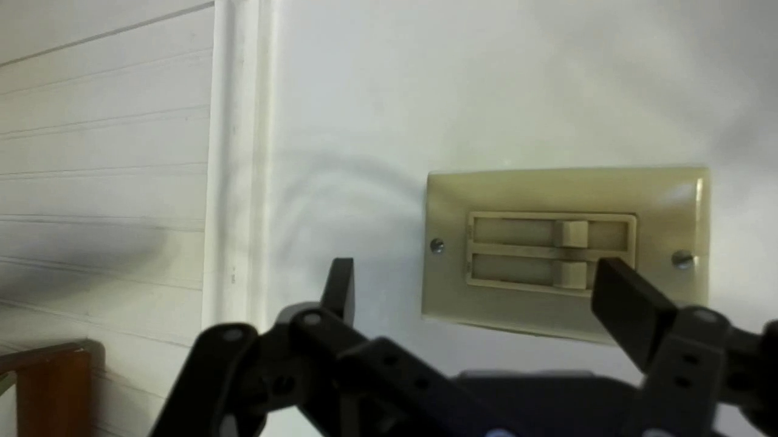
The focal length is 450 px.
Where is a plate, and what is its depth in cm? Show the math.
Location: (566, 192)
Opposite edges: (565, 169), (565, 338)
Size in the image = 338 − 169 = 169 px
Actual size ≈ 7.0 cm
Distance = focal length × actual size / size in the image = 450 × 7.0 / 169 = 18.6 cm
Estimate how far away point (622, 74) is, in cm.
21.1
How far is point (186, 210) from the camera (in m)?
0.341
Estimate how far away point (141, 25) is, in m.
0.369
